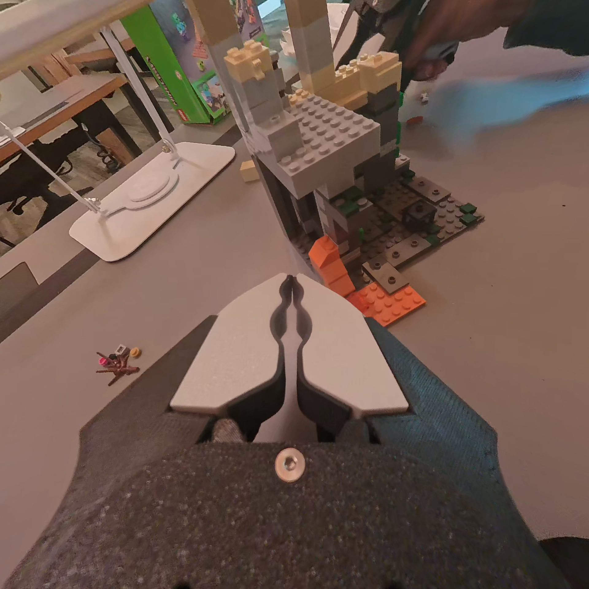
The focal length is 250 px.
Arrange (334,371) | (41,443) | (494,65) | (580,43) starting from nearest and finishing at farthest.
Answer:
(334,371)
(41,443)
(580,43)
(494,65)

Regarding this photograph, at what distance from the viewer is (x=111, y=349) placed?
21.5 centimetres

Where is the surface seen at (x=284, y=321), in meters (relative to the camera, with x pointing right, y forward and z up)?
(-0.004, 0.105, -0.012)

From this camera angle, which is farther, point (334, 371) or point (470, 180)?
point (470, 180)

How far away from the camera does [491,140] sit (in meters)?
0.228

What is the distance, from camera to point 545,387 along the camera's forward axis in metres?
0.124

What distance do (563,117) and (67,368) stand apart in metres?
0.491

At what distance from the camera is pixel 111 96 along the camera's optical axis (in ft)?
4.247

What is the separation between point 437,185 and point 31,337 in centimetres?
41.3

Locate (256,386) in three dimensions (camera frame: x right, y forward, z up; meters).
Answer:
(-0.011, 0.068, -0.025)

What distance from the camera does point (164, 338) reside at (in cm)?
20.6

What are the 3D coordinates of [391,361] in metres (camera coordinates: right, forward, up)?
(0.030, 0.077, -0.021)

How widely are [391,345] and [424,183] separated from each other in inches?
7.33

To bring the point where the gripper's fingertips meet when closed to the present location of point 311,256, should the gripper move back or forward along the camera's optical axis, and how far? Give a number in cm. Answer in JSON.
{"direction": "forward", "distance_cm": 3.0}

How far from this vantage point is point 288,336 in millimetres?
178

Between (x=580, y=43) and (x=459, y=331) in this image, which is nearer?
(x=459, y=331)

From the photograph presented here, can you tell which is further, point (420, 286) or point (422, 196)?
point (422, 196)

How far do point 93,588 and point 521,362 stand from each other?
17.9cm

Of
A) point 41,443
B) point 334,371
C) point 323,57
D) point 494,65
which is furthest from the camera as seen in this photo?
point 494,65

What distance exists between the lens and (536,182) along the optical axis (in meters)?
0.191

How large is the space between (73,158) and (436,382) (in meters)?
4.108

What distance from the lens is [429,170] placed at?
229 mm

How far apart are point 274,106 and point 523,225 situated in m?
0.185

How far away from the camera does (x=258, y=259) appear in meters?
0.227

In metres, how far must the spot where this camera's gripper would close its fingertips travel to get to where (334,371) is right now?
0.078

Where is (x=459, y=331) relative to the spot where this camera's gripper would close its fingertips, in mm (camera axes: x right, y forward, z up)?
(101, 6, -31)

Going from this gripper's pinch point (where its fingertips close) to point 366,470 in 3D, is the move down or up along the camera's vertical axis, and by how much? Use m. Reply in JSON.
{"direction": "down", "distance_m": 0.044}
